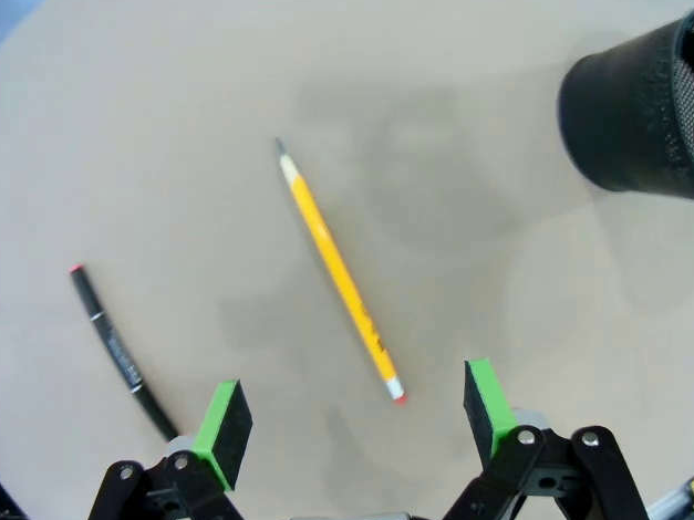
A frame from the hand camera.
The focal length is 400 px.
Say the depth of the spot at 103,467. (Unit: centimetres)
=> 25.6 centimetres
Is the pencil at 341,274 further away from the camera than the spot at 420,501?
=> No
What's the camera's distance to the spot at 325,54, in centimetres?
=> 18.9 centimetres
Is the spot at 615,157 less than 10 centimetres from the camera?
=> No
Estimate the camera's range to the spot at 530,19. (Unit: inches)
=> 7.0 inches
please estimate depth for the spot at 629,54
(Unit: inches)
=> 4.9 inches
